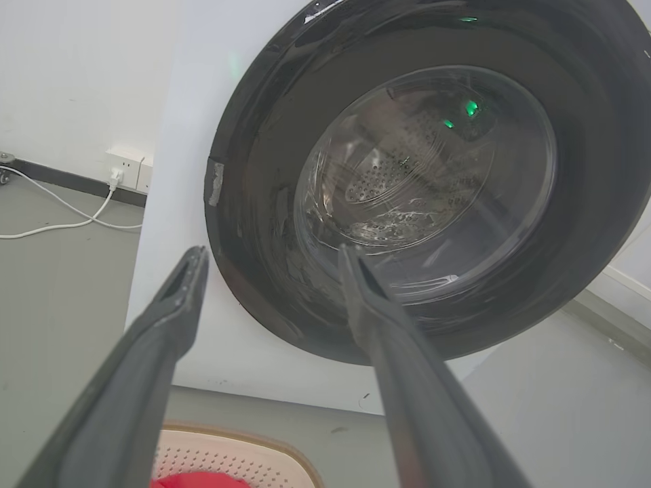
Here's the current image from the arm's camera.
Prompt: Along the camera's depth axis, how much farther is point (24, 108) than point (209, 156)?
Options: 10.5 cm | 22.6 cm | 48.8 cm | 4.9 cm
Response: 48.8 cm

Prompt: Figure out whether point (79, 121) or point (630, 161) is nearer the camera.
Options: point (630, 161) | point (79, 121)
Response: point (630, 161)

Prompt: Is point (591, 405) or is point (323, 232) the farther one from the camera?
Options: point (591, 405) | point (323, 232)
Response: point (591, 405)

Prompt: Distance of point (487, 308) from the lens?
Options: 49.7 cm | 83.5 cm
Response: 49.7 cm

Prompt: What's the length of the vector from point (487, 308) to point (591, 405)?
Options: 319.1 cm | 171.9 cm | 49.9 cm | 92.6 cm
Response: 92.6 cm

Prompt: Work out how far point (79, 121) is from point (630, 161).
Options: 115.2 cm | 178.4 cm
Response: 115.2 cm

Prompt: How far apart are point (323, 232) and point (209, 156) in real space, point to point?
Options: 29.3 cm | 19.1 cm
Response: 19.1 cm

